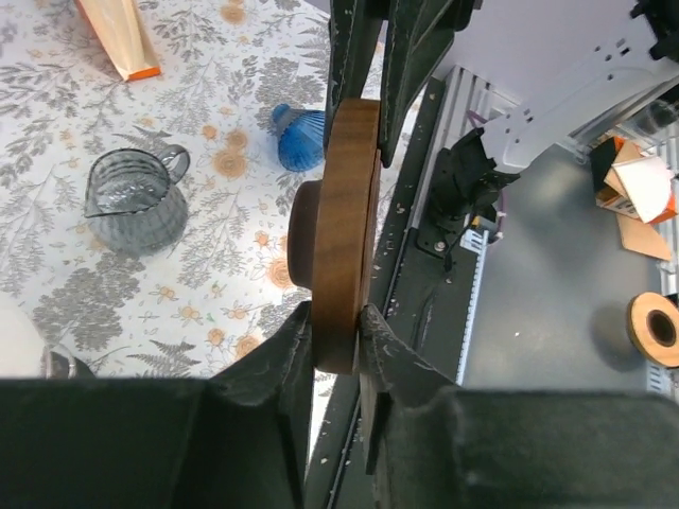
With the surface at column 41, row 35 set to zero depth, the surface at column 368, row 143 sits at -429 millimetres.
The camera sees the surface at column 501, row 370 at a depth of 591 millimetres.
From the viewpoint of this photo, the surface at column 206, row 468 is 41 millimetres away.
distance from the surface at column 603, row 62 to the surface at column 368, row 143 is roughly 400 millimetres
